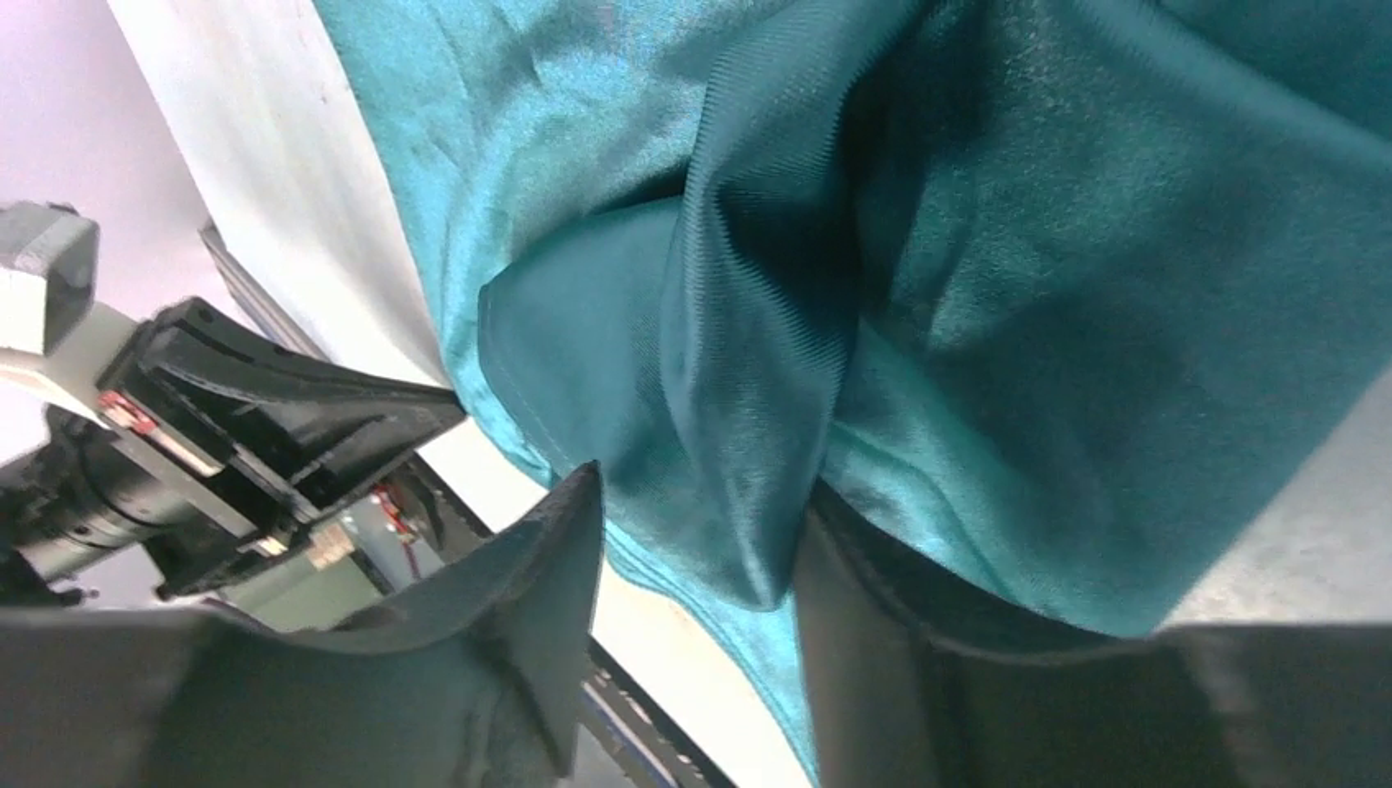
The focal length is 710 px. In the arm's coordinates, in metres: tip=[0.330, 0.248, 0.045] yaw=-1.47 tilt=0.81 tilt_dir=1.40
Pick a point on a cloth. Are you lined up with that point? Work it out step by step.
Cloth: pixel (944, 253)
Where the gripper would land if lowered vertically: (694, 474)
Offset right in the image ≈ 0.032 m
Offset up in the image ≈ 0.055 m
Image right, in the arm's axes = (cos(yaw), sin(yaw)) = (cos(-1.47), sin(-1.47)) = (0.101, -0.995)
Image up, in the arm's axes = (-sin(yaw), cos(yaw)) = (0.995, 0.101)
Move = offset right · image right + offset up · image up = 0.032 · (0.101, -0.995) + 0.055 · (0.995, 0.101) = (0.058, -0.026) m
Goal = tip + move = (0.330, 0.248) + (0.058, -0.026) = (0.388, 0.222) m
Length of the move = √(0.058² + (-0.026)²) = 0.064 m
Lined up (within 0.02 m)? 0.064 ≥ 0.02, so no
